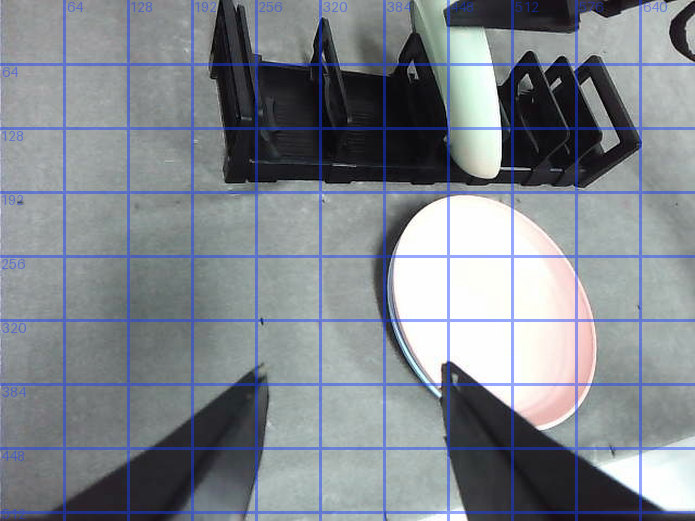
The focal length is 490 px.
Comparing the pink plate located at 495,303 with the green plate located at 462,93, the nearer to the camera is the green plate.
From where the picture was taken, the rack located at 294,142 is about 43cm away.
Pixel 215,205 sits 38cm from the camera.
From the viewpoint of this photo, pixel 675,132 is 67cm away.
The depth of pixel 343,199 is 43cm.
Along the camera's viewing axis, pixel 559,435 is 41cm out.
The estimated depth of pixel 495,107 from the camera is 35cm.
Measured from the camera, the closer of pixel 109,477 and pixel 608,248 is pixel 109,477.
